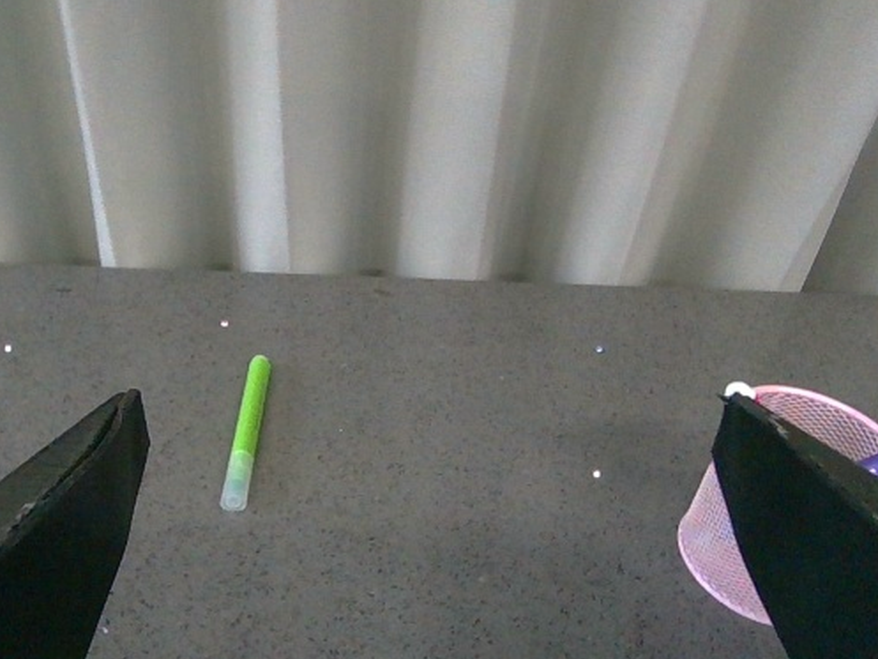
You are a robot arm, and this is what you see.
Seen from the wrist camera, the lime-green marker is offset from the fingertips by 8 cm to the left.
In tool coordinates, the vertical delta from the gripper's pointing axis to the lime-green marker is 26 cm down.
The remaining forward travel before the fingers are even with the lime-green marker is 23 cm.
